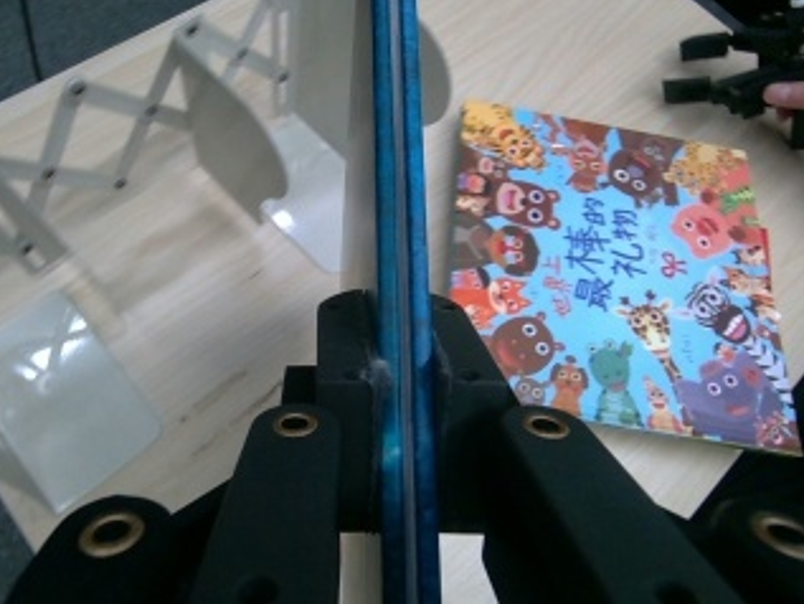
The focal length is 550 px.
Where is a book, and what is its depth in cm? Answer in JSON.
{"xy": [612, 288], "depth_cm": 42.0}
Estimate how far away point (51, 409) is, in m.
0.375
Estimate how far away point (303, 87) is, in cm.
44.7
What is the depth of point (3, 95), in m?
1.256
